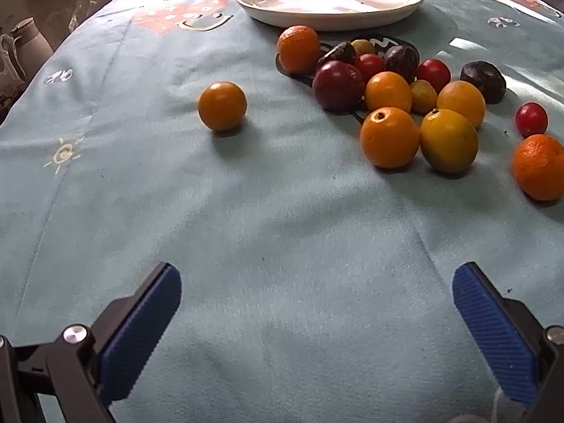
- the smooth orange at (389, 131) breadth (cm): 3.7
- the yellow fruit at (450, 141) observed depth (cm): 19.0
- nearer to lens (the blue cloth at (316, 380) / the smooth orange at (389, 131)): blue cloth
